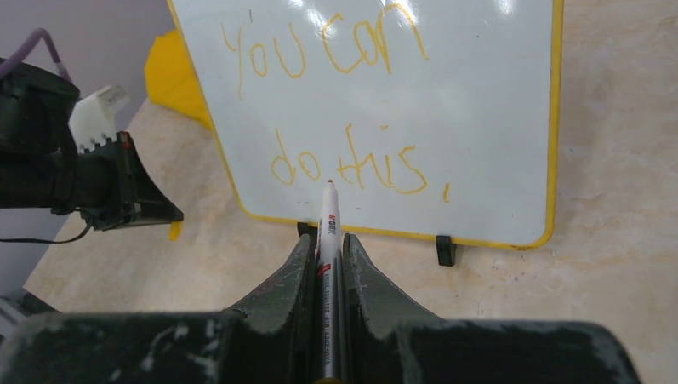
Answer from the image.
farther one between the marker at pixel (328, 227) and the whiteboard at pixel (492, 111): The whiteboard.
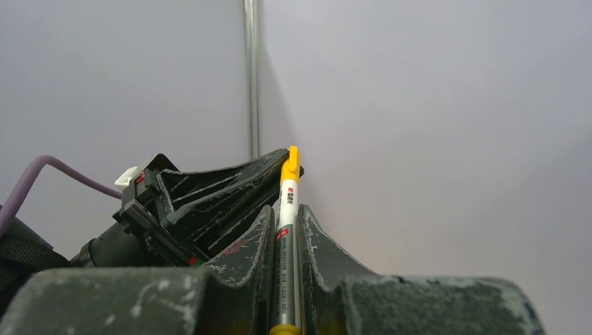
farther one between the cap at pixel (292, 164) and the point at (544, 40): The point at (544, 40).
